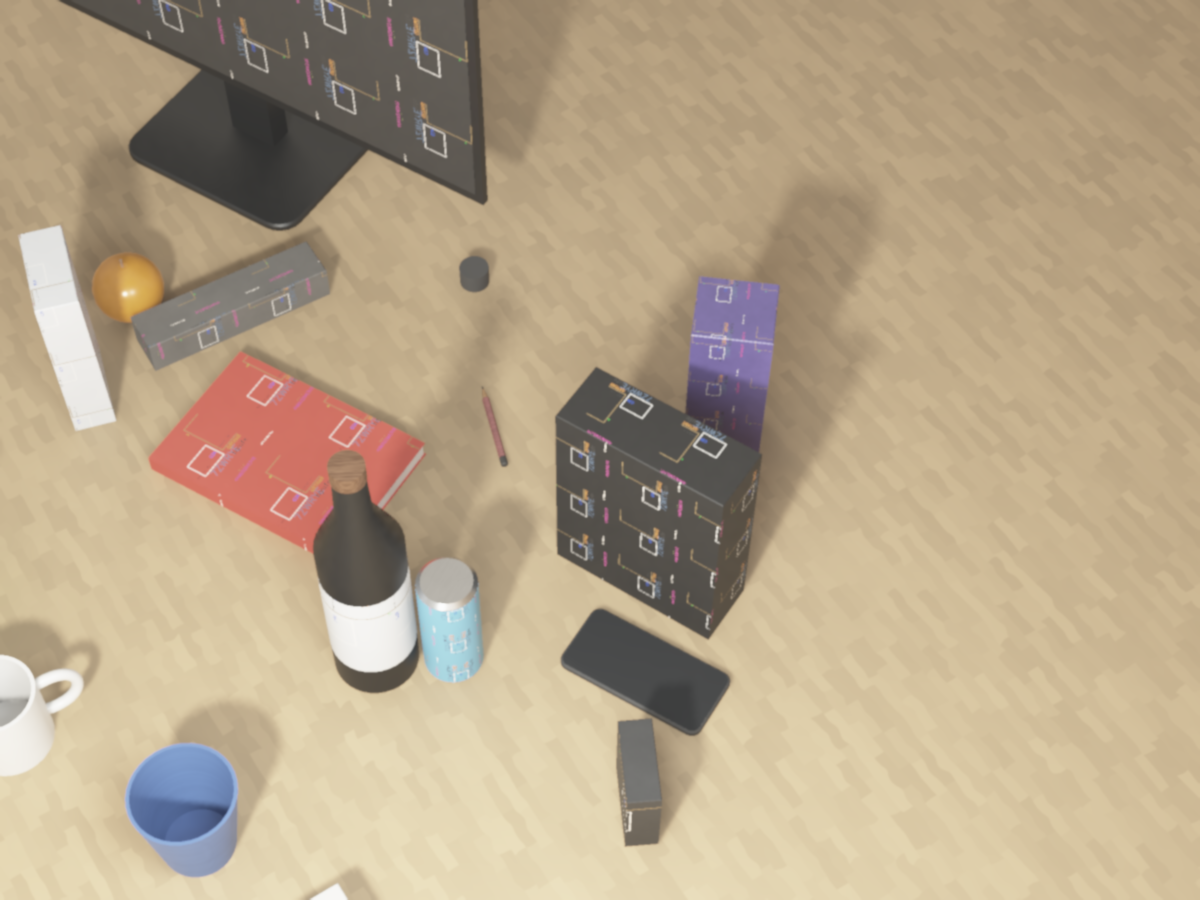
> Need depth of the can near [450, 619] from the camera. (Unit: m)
1.71m
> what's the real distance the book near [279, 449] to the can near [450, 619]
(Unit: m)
0.31m
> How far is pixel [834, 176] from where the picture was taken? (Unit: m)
2.15m
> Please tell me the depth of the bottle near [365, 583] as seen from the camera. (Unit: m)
1.64m
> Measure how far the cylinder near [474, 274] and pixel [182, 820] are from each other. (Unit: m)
0.63m
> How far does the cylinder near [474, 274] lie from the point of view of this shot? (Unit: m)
2.04m
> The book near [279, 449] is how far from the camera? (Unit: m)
1.92m
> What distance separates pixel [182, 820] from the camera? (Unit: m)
1.72m
